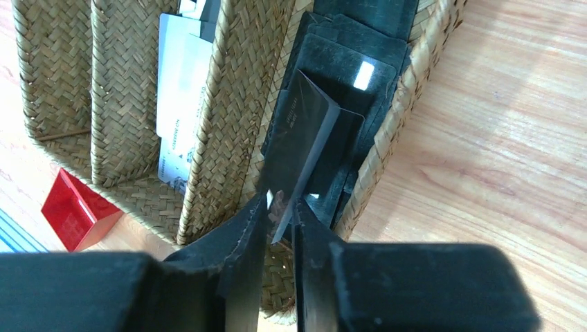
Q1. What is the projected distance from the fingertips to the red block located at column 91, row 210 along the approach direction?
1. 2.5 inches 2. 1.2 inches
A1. 1

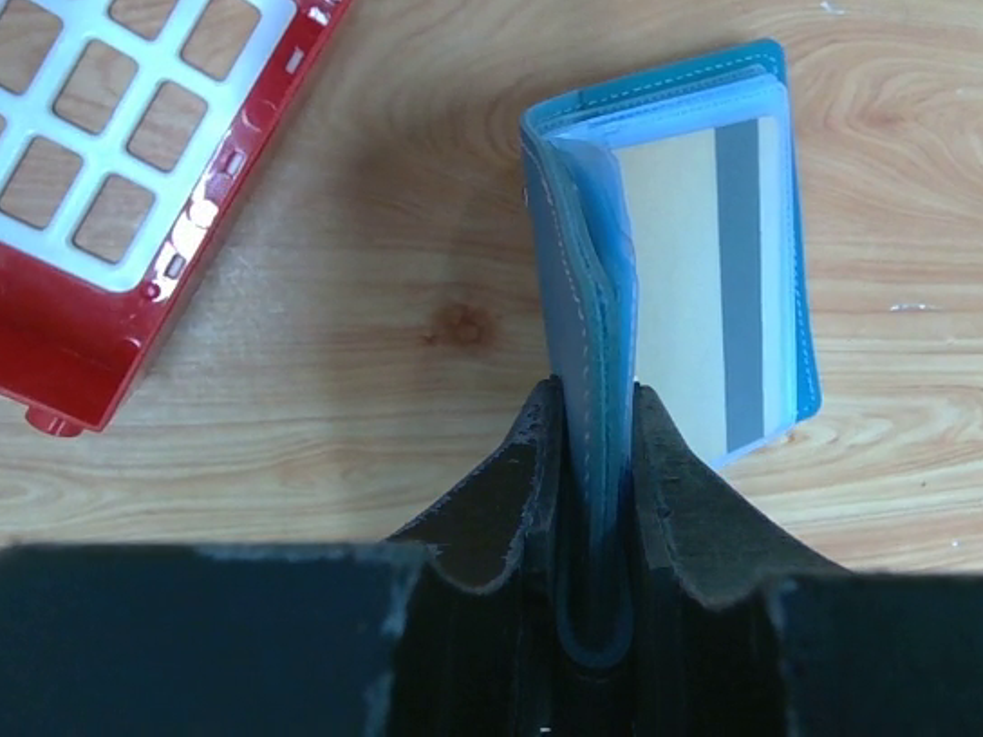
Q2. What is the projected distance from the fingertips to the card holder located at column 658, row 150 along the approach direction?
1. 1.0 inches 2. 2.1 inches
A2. 2

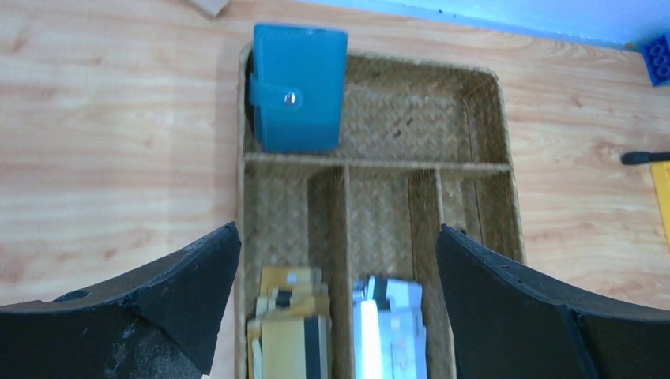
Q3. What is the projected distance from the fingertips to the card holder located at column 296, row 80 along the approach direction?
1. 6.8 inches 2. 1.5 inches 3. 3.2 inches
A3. 1

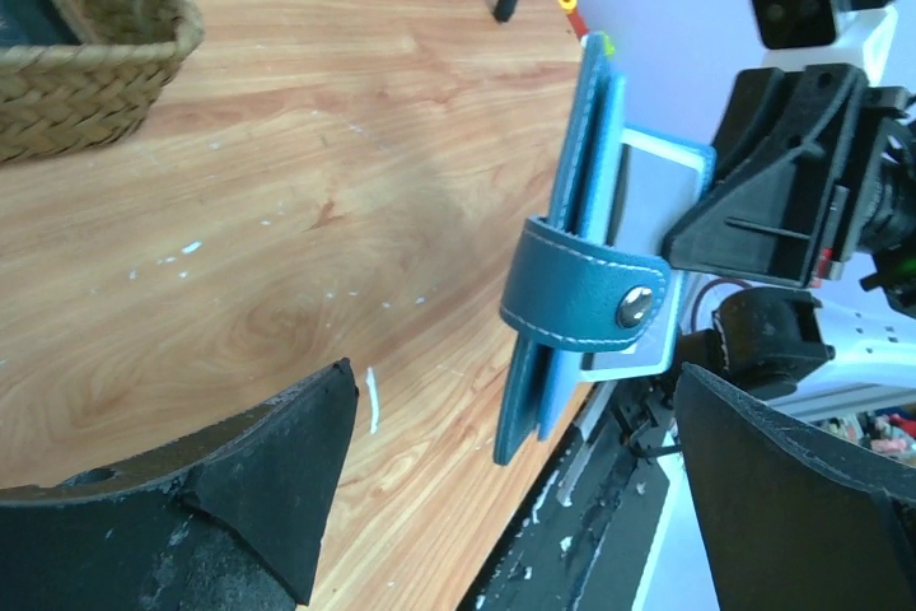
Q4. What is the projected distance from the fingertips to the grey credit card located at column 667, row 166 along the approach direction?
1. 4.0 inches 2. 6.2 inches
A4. 1

